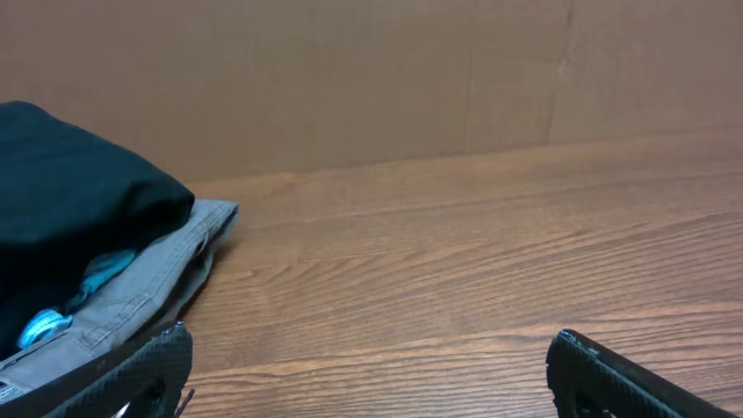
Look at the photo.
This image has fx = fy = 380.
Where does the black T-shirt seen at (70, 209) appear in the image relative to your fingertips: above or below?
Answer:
In the image, the black T-shirt seen at (70, 209) is above the fingertips.
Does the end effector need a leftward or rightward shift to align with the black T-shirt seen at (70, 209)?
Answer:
It's left for the black T-shirt seen at (70, 209).
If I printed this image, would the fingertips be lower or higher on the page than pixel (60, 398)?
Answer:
The fingertips are higher in the image.
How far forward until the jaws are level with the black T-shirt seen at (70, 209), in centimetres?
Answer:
Close to 15.9cm.
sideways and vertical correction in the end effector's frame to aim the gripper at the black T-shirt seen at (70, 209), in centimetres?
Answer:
It's 20.7cm left and 4.0cm down in the gripper's frame.
